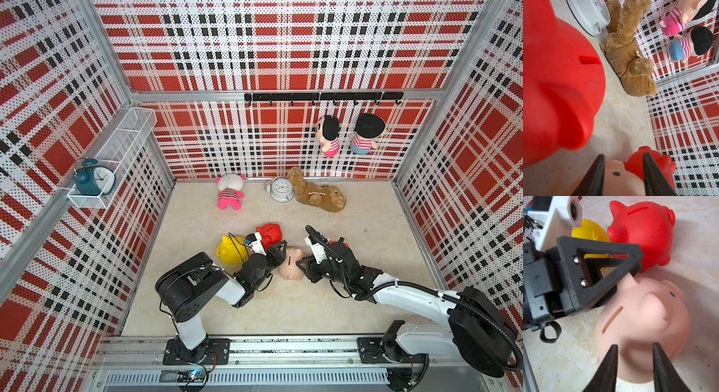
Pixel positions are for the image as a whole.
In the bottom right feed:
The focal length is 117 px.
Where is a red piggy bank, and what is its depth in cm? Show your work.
Location: (642, 232)
Endpoints: (607, 233), (673, 239)
Apparent size = √((673 - 607)² + (239 - 233)²) = 66 px
True size ≈ 10.4 cm
Distance = focal length · true size / apparent size = 117 · 10.4 / 66 = 18.4 cm
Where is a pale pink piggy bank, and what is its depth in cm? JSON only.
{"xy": [642, 329], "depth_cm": 10.6}
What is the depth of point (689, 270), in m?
0.22
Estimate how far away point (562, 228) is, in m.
0.14
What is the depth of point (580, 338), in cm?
24.5
